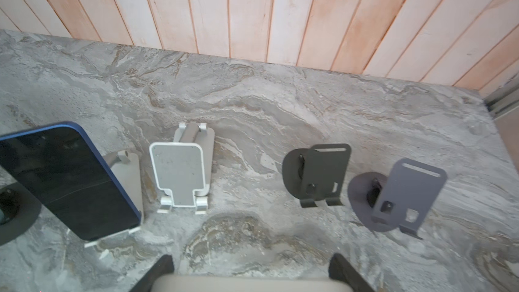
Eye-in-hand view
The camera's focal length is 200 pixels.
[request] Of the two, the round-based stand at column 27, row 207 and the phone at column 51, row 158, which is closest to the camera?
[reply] the phone
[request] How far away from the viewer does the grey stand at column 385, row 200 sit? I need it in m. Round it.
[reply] 0.25 m
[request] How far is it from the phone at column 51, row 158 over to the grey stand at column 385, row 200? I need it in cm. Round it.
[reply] 36 cm
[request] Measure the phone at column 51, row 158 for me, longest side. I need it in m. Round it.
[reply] 0.14 m
